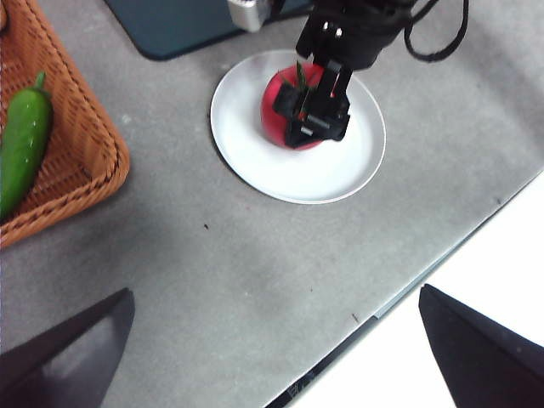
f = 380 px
Prompt: A person stands opposite the camera, facing it. Is 'reach left from the green pepper at (22, 140)' the right advice for getting the tomato at (274, 119)?
Response: Yes

Prompt: Between the claim that the green pepper at (22, 140) is further left than the tomato at (274, 119) and the claim that the tomato at (274, 119) is further left than the green pepper at (22, 140), which is mistaken, the first claim or the second claim?
Response: The second claim

